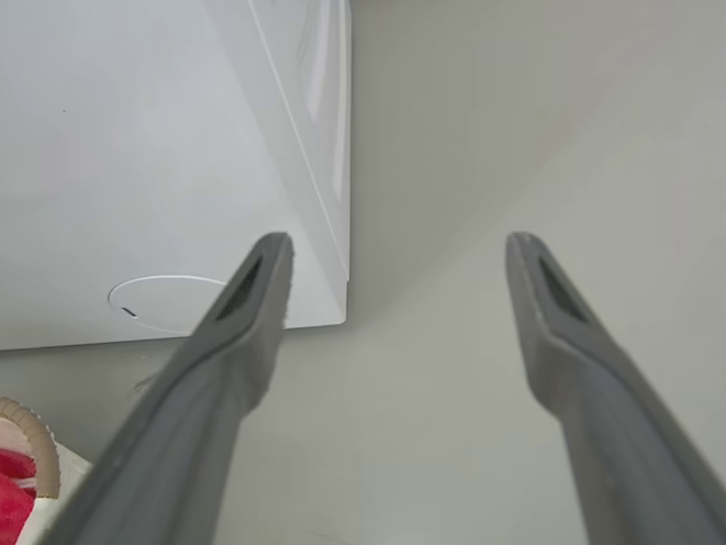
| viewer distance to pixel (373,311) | 50 centimeters |
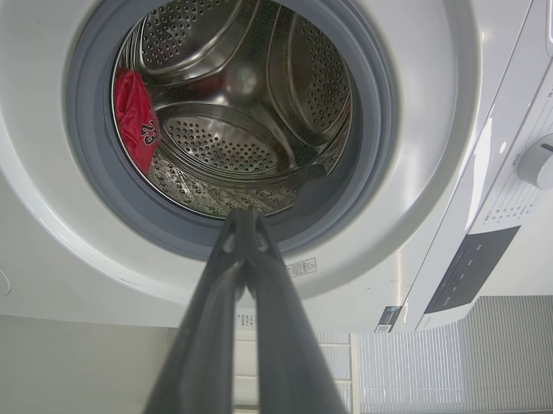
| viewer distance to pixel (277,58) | 59 centimeters |
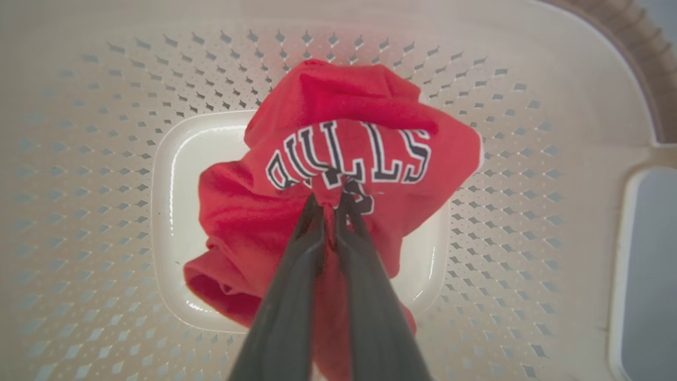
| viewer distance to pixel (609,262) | 12 centimeters |
